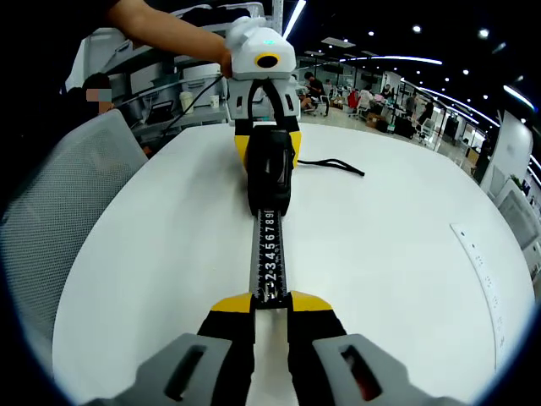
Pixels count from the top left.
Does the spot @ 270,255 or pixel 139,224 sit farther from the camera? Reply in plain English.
pixel 139,224
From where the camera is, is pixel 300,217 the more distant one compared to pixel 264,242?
Yes
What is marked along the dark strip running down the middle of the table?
White numbers and measuring marks
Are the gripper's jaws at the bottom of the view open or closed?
The gripper is slightly open, with a narrow gap between its jaws.
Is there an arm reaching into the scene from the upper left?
Yes, a bare forearm is reaching in from the upper left.
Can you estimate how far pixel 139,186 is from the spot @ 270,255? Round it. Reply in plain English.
It's about 25 cm.
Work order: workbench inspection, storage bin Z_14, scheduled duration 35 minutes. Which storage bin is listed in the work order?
The work order lists storage bin Z_14.
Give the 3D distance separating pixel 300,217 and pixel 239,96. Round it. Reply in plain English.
Close to 16 cm.
